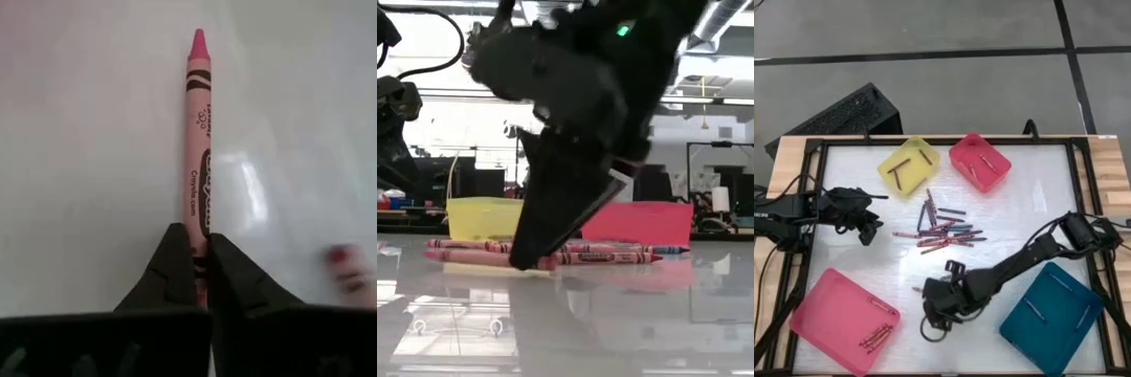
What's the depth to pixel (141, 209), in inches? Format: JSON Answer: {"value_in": 5.0}
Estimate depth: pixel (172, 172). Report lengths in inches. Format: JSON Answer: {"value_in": 5.1}
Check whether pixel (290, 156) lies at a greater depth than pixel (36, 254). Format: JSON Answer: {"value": true}
